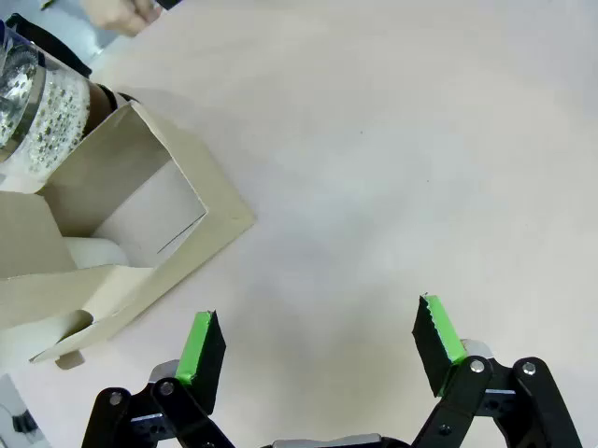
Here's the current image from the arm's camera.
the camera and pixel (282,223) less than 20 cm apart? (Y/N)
N

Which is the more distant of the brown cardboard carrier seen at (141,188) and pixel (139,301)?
The brown cardboard carrier seen at (141,188) is further away.

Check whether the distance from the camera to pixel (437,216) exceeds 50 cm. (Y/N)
N

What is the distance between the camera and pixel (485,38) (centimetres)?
Estimated at 22.8 cm.

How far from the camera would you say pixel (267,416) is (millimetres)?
239 mm or so.

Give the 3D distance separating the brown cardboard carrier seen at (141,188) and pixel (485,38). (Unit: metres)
The distance is about 0.324 m.

